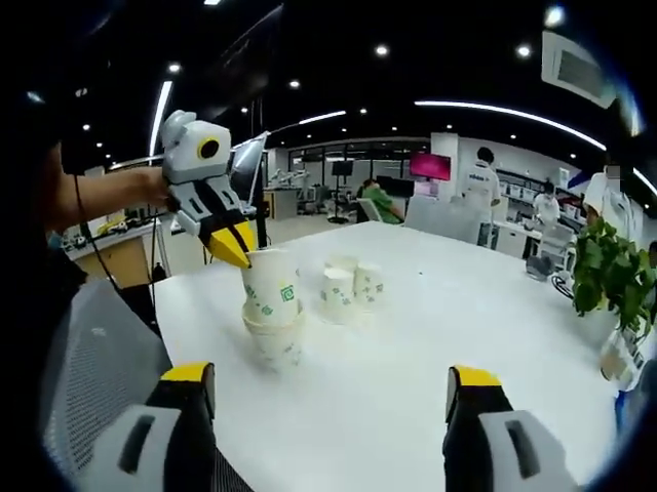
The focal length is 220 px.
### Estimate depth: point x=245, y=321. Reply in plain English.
In camera coordinates, point x=245, y=321 has a depth of 222 millimetres.

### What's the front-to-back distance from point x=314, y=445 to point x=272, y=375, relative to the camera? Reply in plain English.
Depth-wise, point x=272, y=375 exceeds point x=314, y=445 by 91 millimetres.

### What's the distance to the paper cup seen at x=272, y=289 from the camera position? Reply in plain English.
From the look of it, the paper cup seen at x=272, y=289 is 210 millimetres from the camera.

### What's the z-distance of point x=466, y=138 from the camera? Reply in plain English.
From the viewpoint of this photo, point x=466, y=138 is 3608 millimetres away.

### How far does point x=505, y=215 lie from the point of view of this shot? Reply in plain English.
Point x=505, y=215 has a depth from the camera of 2138 millimetres.

